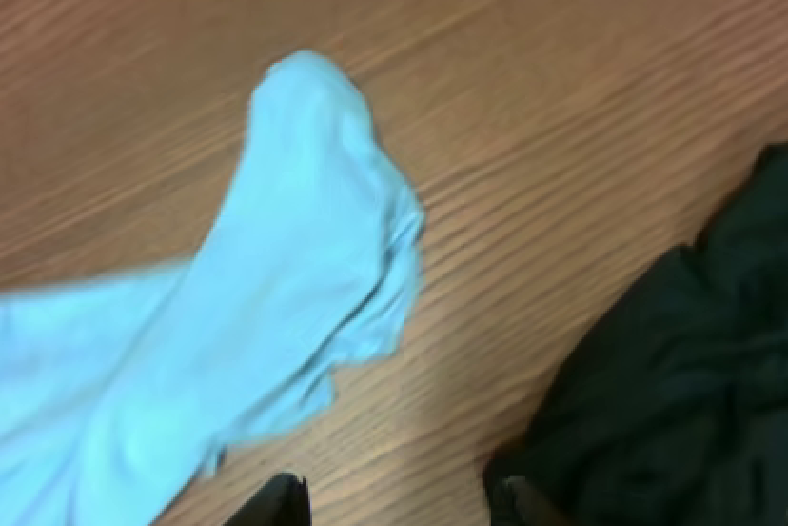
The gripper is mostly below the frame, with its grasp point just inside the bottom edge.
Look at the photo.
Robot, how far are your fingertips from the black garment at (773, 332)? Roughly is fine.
The gap is 0.32 metres.

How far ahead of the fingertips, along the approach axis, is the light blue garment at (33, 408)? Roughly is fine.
About 0.23 metres along the axis.

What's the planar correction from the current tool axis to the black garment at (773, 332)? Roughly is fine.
The in-plane displacement from the gripper axis to the black garment at (773, 332) amounts to 0.20 metres right and 0.09 metres down.

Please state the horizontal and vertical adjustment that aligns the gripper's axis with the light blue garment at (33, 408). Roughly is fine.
Move the gripper 0.22 metres left and 0.15 metres down.

